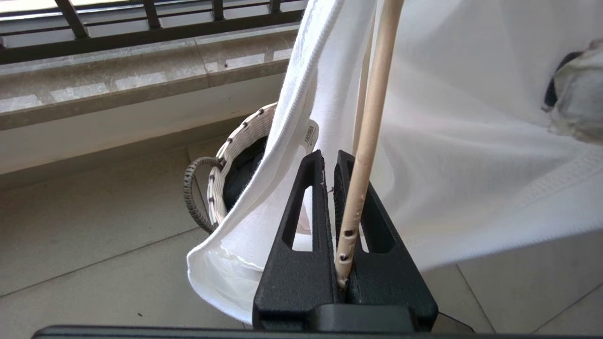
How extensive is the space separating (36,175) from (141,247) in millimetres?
310

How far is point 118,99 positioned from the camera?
0.612m

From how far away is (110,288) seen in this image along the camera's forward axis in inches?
27.81

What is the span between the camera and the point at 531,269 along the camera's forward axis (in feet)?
2.989

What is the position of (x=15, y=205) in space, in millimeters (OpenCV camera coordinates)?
(-694, 76, 737)

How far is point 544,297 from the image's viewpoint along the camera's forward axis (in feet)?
2.888

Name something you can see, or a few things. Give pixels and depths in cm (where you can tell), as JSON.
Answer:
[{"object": "hanger", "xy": [372, 108]}, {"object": "stone sill", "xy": [117, 89], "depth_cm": 60.3}, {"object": "dark loop handle", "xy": [189, 193]}]

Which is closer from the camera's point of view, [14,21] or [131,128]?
[14,21]

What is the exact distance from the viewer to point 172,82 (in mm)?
634

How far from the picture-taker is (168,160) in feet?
2.803

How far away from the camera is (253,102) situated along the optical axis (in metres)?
0.828

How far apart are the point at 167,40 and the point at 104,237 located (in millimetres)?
496

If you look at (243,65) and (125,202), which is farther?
(125,202)

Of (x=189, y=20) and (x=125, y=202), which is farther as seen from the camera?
(x=125, y=202)

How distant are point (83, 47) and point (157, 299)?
0.559 metres

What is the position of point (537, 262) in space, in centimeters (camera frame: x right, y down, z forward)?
(72.3, 27.2, 92.3)

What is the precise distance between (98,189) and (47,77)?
308 millimetres

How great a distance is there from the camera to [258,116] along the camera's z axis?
56.9cm
